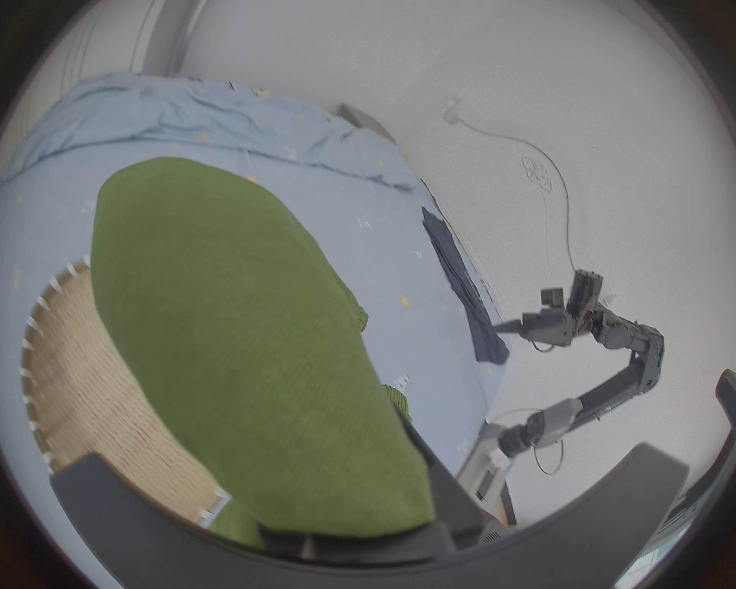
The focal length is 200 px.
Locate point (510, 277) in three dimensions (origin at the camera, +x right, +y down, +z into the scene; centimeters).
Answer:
(74.6, -9.0, 90.0)

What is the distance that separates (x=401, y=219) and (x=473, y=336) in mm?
498

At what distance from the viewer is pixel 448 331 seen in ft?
1.85

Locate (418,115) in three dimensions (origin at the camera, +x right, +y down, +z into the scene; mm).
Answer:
(359, -1261, 1074)

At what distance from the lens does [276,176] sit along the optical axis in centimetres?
41.1

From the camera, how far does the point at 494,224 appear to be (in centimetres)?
91.4

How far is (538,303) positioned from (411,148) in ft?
4.05

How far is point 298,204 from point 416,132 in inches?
48.64

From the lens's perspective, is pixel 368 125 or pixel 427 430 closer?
pixel 427 430

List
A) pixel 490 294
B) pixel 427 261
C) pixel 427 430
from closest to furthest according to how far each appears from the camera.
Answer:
1. pixel 427 430
2. pixel 427 261
3. pixel 490 294

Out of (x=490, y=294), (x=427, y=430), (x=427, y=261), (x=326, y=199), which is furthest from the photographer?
(x=490, y=294)

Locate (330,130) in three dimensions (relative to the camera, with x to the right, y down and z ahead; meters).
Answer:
(-0.129, -0.561, 0.556)

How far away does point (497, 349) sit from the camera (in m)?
0.69

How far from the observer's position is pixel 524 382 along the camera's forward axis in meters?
0.86

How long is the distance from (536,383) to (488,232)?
86.7cm

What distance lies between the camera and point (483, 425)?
48.0 cm

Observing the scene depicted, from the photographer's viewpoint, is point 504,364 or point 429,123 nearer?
point 504,364

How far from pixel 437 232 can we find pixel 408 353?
23.64 inches

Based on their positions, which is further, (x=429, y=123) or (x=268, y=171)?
(x=429, y=123)

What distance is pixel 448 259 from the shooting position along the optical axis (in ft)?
2.54

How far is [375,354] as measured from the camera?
1.208 feet

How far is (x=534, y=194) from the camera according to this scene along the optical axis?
2.391ft

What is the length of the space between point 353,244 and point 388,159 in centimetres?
55.0
